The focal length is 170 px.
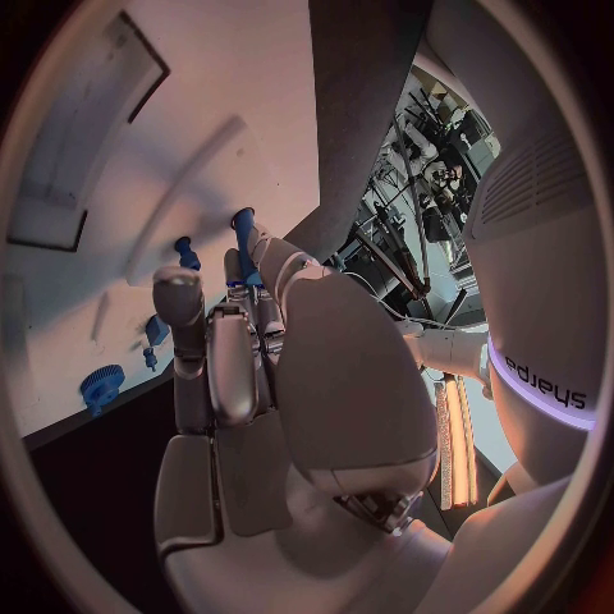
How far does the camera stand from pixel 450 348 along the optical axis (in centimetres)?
31.8

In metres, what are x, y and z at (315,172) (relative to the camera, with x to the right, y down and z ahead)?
(0.013, -0.111, 0.157)

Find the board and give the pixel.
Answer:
(155, 141)

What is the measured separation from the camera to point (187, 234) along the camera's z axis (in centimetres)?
10.0

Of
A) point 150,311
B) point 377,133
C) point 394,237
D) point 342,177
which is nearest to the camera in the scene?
point 150,311

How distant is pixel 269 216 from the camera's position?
0.544ft

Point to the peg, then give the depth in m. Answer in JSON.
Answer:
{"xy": [243, 234], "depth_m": 0.117}

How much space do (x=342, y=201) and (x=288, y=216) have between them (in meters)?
0.137

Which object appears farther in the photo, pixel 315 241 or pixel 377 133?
pixel 315 241

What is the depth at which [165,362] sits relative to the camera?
25.7 centimetres

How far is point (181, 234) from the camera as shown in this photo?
0.095 m

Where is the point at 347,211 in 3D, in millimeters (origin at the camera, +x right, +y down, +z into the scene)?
(98, -164, 346)

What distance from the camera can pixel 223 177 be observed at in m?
0.090

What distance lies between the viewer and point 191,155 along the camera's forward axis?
2.50 inches

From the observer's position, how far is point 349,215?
0.382 m

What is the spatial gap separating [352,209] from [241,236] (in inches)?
12.36

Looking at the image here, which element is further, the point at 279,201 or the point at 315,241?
the point at 315,241

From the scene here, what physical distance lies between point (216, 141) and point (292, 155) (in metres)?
0.067

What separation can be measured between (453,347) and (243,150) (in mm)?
482
